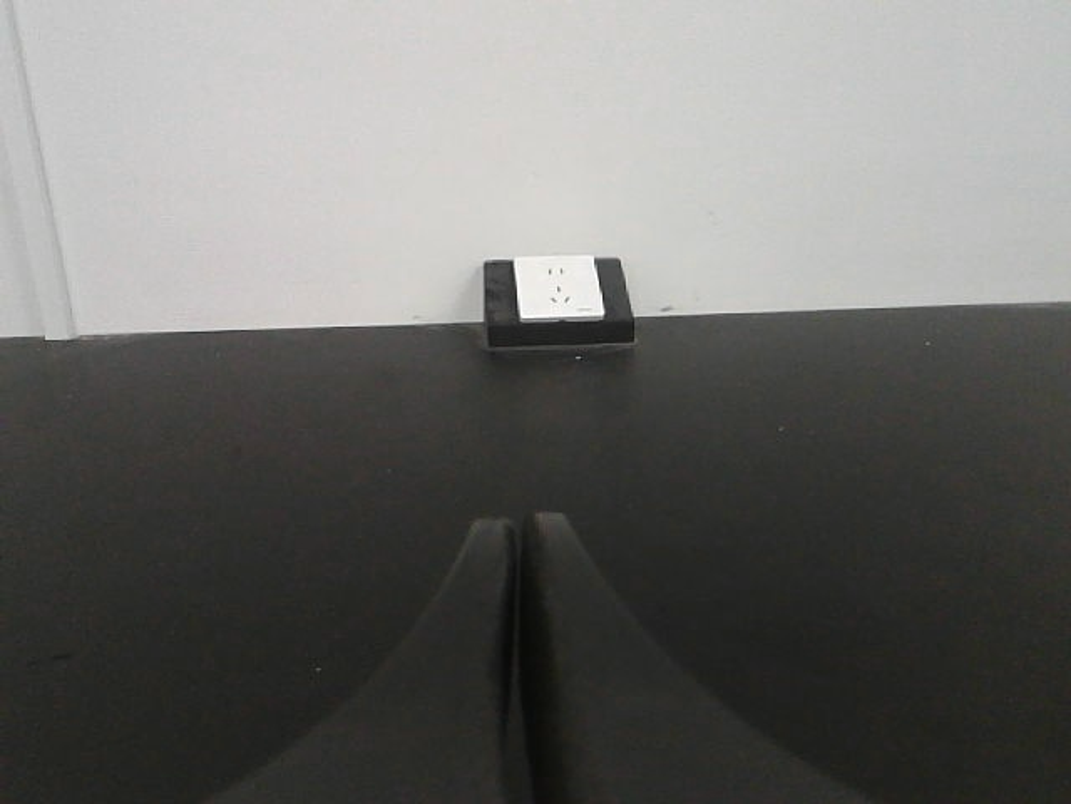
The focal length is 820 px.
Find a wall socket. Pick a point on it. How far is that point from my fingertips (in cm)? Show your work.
Where the fingertips would meet: pixel (519, 571), depth ~ 12.0 cm
Wall socket: pixel (559, 288), depth ~ 83.2 cm
Ahead = object depth - fingertip depth = 83.2 - 12.0 = 71.2 cm
Right of the fingertips ~ 4.2 cm
Down from the fingertips ~ -10.8 cm
Straight-line distance = sqrt(ahead**2 + right**2 + down**2) = sqrt(71.2**2 + 4.2**2 + (-10.8)**2) = 72.1 cm
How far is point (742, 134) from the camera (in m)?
0.855
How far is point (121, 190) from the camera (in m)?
0.801
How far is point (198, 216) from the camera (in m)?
0.834
